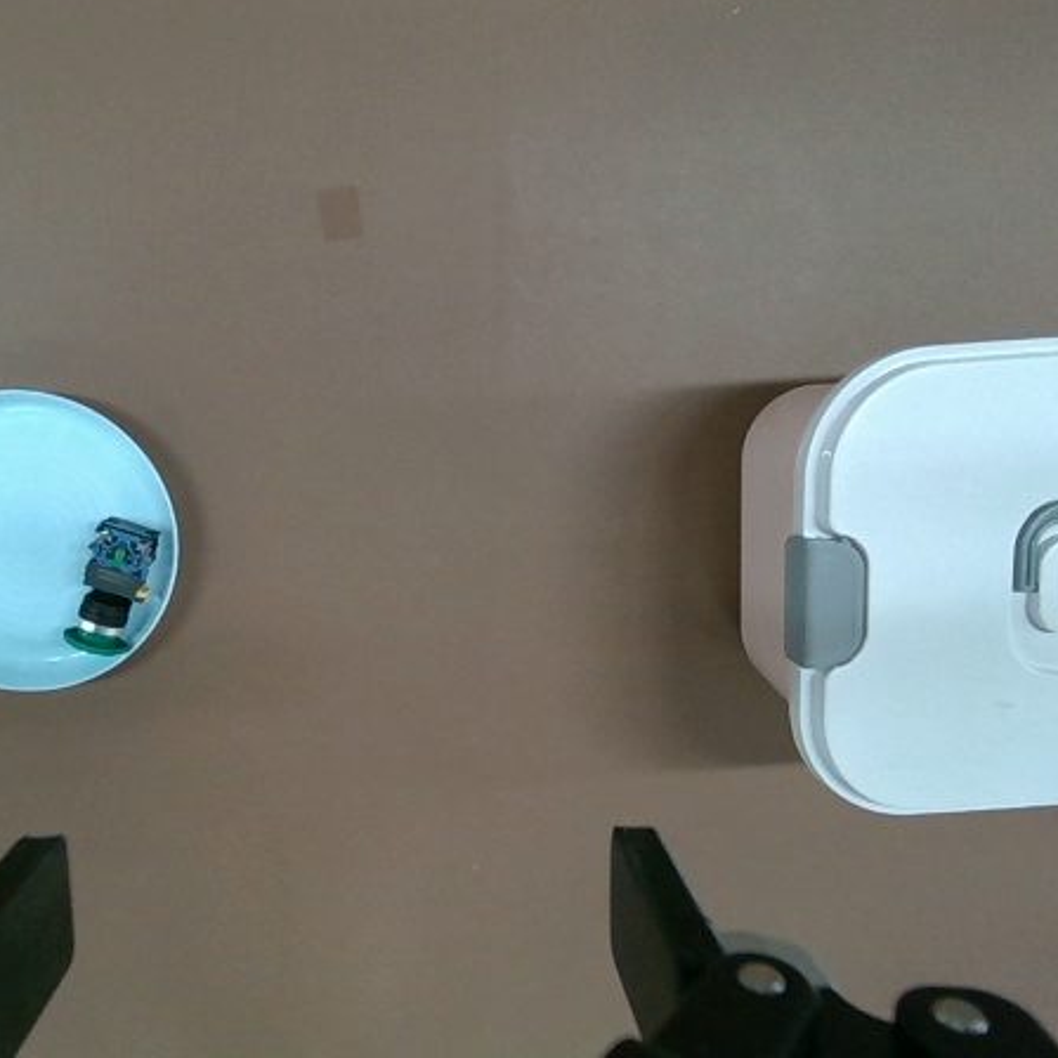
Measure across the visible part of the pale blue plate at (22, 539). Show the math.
Actual size ≈ 18.4 cm
Opposite edges: (22, 390), (22, 688)
Apparent size = 688 - 390 = 298 px
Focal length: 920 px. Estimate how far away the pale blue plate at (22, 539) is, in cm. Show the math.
Distance from the camera = focal length · actual size / apparent size = 920 · 18.4 / 298 = 56.8 cm
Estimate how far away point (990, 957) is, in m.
0.647
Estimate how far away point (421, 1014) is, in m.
0.631
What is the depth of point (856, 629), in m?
0.438
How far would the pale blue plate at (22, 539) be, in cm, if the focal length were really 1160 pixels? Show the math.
Distance from the camera = focal length · actual size / apparent size = 1160 · 18.4 / 298 = 71.6 cm
